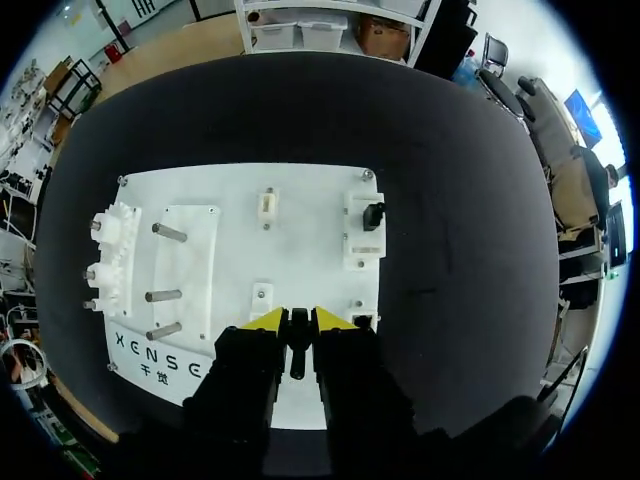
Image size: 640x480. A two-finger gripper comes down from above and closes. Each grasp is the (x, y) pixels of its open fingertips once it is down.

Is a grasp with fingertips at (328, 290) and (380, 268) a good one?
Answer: No

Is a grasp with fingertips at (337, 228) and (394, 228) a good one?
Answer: Yes

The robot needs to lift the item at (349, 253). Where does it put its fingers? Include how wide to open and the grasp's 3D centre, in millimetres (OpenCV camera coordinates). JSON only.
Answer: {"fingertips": [[342, 207], [391, 234]], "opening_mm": 41, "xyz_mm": [43, -9, 150]}

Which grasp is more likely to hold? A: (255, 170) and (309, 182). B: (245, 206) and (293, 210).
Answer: B

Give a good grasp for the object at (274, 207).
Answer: [[248, 203], [291, 208]]

